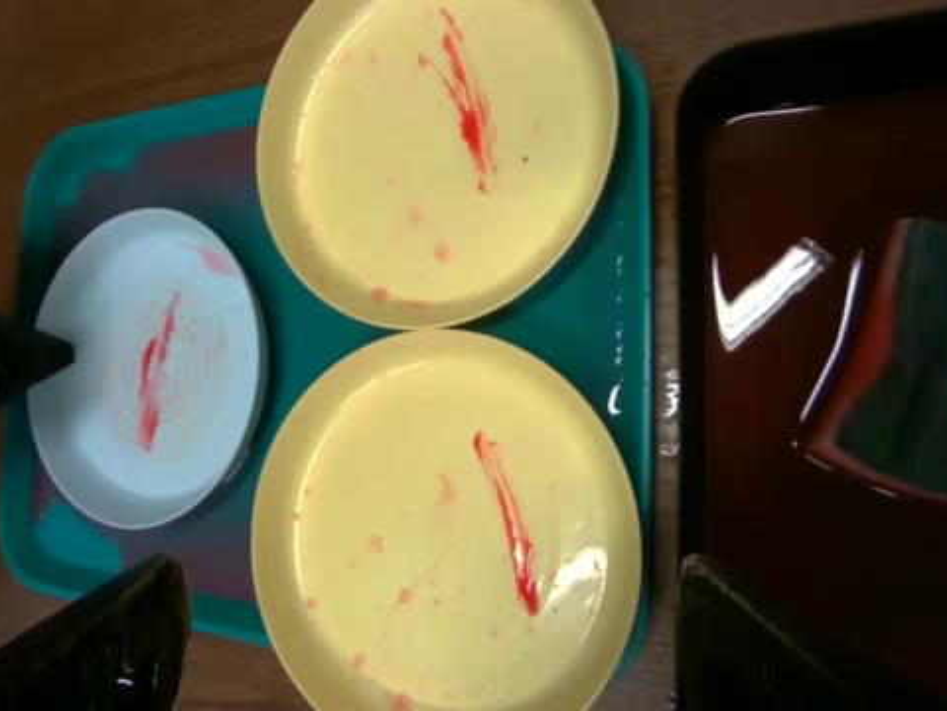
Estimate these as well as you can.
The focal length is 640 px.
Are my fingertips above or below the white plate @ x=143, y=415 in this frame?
below

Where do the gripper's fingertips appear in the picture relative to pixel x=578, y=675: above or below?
above

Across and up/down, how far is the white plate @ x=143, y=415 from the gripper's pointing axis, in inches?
left: 7.0 and down: 5.1

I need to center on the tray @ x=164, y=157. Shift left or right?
left

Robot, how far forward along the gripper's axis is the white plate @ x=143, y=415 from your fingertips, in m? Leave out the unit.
0.270

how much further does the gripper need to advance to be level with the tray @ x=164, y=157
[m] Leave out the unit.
0.355

